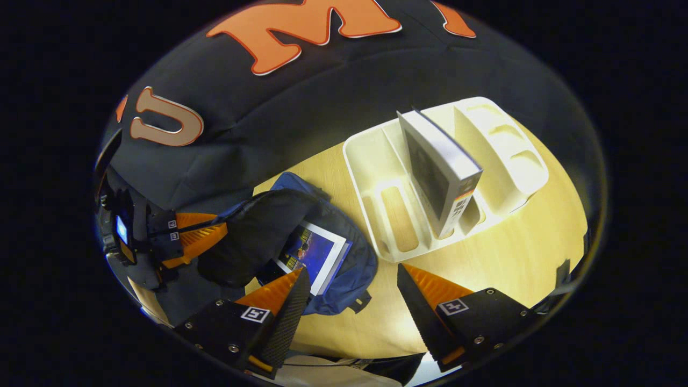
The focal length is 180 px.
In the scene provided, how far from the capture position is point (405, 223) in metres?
0.365

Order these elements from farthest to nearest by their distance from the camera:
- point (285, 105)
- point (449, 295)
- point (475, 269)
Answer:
point (285, 105), point (475, 269), point (449, 295)

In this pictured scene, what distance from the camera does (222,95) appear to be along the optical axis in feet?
0.852

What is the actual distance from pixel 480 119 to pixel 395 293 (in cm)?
44.3

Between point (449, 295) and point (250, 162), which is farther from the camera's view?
point (250, 162)

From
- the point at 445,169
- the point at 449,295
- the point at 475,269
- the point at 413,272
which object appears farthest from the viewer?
the point at 475,269

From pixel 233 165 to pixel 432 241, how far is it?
0.627 meters

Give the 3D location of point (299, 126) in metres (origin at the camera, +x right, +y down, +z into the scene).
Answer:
(-0.137, -0.241, 0.463)

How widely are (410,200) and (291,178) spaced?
1.047 feet

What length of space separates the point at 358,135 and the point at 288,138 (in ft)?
0.966

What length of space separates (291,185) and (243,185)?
10.75 inches

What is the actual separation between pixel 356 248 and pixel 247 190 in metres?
0.506

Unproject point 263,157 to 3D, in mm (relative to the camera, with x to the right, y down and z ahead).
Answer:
(-285, -158, 539)

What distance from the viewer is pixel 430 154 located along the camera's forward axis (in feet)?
0.628

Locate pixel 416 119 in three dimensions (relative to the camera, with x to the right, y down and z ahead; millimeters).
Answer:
(100, -124, 204)

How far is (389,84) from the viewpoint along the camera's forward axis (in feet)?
1.202

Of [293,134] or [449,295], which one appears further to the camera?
[293,134]

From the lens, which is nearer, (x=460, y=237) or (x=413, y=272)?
(x=413, y=272)

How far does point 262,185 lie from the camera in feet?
2.183

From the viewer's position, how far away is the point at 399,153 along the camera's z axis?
358 mm

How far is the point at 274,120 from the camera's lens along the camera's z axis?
0.408 m

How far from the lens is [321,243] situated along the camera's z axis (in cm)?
35.1

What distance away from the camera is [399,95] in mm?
412
